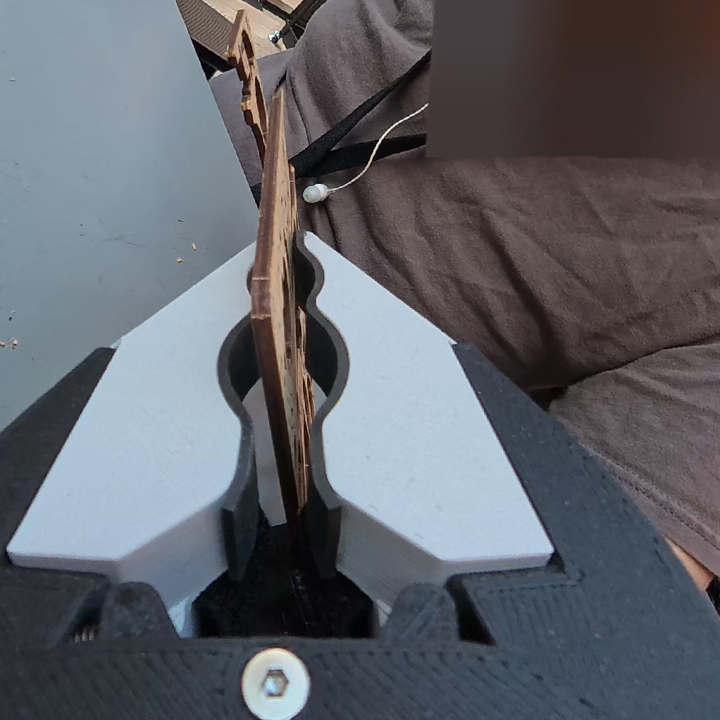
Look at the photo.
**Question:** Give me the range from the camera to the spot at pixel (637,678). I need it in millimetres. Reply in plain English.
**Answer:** The depth is 62mm.

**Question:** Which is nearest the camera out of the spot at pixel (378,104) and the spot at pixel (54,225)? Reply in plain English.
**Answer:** The spot at pixel (54,225) is nearer.

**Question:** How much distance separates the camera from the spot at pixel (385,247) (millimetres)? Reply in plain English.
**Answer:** Somewhere near 382mm.

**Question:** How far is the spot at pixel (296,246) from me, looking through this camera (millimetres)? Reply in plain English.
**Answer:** That's 122mm.

